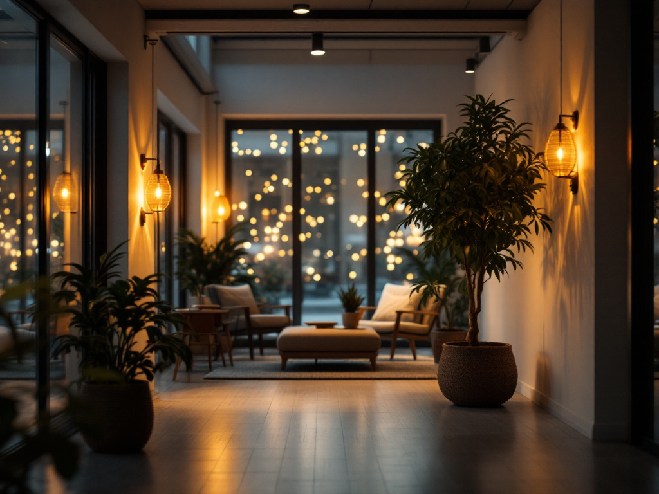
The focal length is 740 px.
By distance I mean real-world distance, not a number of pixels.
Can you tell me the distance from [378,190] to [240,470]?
673cm

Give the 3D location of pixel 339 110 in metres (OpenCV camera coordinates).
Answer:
(0.13, -1.82, 9.88)

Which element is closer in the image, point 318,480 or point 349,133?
point 318,480

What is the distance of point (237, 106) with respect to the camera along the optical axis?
9898 mm

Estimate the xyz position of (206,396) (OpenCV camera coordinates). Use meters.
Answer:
(-1.05, 1.27, 6.25)

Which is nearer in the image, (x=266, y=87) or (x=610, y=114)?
(x=610, y=114)

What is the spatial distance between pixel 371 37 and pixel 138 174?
4.52 m

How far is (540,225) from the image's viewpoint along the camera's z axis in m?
6.07

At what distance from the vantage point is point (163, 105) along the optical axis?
25.8ft

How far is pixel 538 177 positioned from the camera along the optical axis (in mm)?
5554

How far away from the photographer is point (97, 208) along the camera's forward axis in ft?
18.8

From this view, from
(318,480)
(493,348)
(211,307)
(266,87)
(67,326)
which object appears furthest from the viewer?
(266,87)

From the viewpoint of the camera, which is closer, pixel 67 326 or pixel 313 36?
pixel 67 326

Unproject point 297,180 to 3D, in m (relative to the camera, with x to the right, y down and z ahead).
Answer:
(-0.44, -0.92, 10.23)

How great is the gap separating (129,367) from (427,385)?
336cm

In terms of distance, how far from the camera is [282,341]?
7.77 meters

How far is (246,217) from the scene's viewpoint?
1021 cm

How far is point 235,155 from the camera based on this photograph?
10241 mm

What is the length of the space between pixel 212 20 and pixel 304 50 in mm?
3835

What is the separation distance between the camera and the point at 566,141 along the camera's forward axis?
4.91m

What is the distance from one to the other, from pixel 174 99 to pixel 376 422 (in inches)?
172

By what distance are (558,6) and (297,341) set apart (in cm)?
413

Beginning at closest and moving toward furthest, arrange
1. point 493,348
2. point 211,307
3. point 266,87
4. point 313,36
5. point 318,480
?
point 318,480
point 493,348
point 313,36
point 211,307
point 266,87
